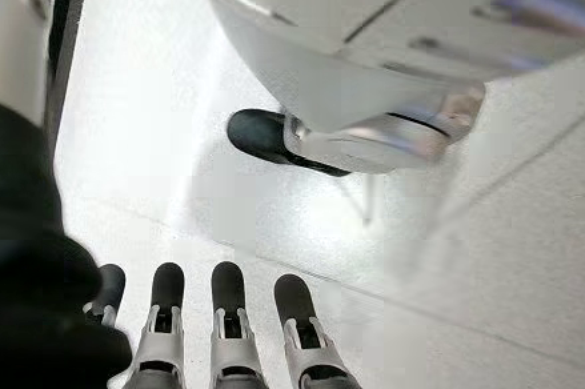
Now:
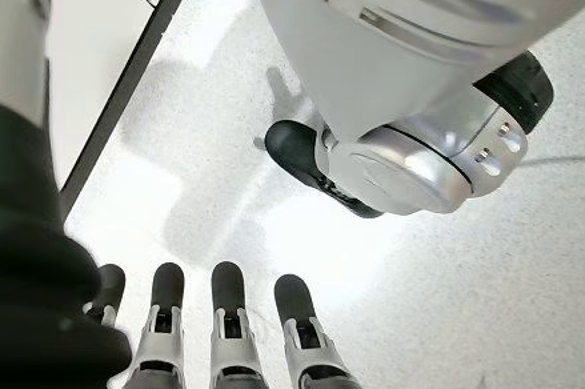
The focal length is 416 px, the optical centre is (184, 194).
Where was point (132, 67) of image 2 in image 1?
[64, 43]
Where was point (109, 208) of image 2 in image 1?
[82, 183]
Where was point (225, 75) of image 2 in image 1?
[149, 27]
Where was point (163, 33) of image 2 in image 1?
[82, 7]
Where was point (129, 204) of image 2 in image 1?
[98, 173]
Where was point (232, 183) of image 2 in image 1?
[183, 123]
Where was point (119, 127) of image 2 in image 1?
[69, 106]
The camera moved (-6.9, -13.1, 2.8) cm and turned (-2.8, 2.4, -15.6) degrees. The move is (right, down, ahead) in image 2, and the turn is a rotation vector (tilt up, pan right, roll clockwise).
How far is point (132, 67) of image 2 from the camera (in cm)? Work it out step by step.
In image 1: (64, 43)
Lens distortion: small
With the camera's turn undone = (64, 43) rotated by (2.8, -2.4, 15.6) degrees = (92, -12)
Disparity in y = -12 - 67 = -79 px
Pixels from centre = -12 - 194 = -206 px
Depth = (focal length * move down - pixels from centre * move ahead) / disparity = (416 * (-13.1) - (-206) * 2.8) / (-79) = (-5449.6 - (-576.8)) / (-79) = -4872.8 / (-79) = 61.7 cm
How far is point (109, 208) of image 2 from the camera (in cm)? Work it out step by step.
In image 1: (82, 183)
Lens distortion: small
With the camera's turn undone = (82, 183) rotated by (2.8, -2.4, 15.6) degrees = (73, 133)
Disparity in y = 133 - 208 = -75 px
Pixels from centre = 133 - 194 = -61 px
Depth = (focal length * move down - pixels from centre * move ahead) / disparity = (416 * (-13.1) - (-61) * 2.8) / (-75) = (-5449.6 - (-170.8)) / (-75) = -5278.8 / (-75) = 70.4 cm
